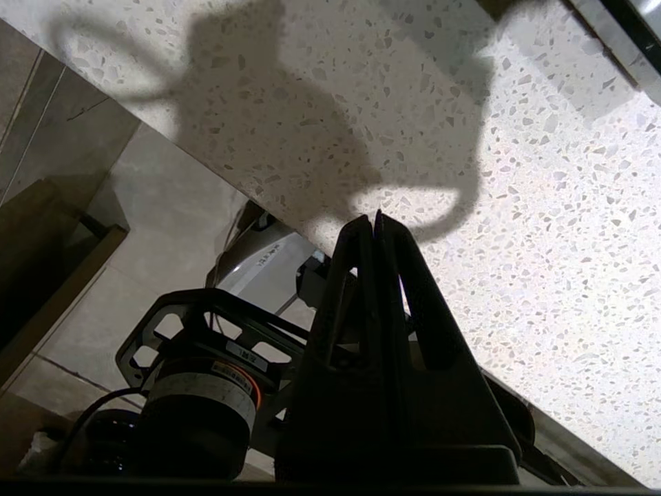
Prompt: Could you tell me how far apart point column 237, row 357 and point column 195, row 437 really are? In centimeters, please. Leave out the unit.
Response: 7.1

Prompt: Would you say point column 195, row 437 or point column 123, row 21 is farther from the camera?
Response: point column 195, row 437

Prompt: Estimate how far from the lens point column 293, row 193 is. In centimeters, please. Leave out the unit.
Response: 21.1

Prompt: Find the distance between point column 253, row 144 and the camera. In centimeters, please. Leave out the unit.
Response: 19.8

